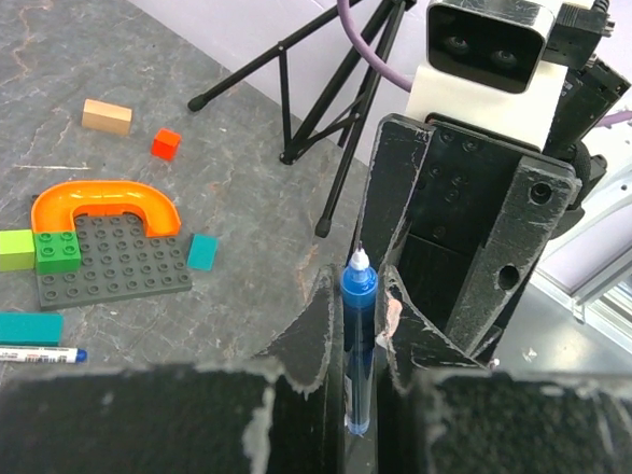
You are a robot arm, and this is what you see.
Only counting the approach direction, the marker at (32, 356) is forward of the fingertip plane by 6 cm.
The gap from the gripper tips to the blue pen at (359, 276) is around 3 cm.
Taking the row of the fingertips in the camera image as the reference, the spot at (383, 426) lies below it.
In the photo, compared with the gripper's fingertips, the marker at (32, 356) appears lower.
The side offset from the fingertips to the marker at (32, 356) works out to 26 cm left.
